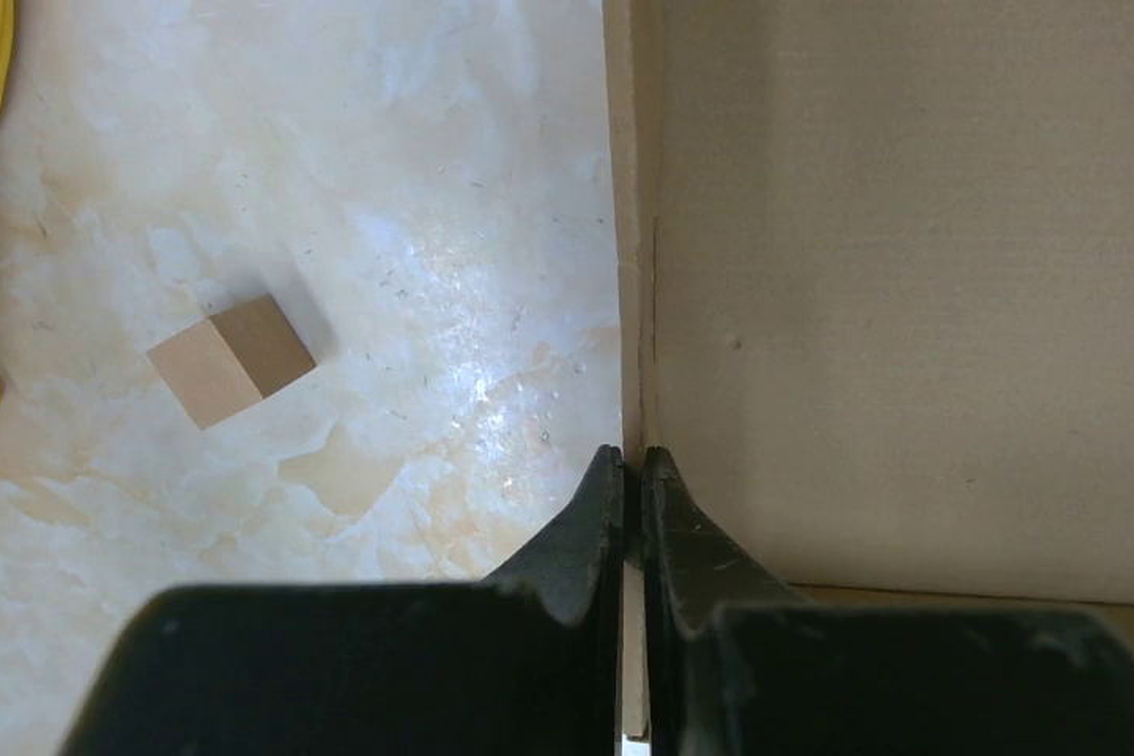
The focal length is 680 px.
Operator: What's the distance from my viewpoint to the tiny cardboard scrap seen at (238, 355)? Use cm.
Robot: 17.6
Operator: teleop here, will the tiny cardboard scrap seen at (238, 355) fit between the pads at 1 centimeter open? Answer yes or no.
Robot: no
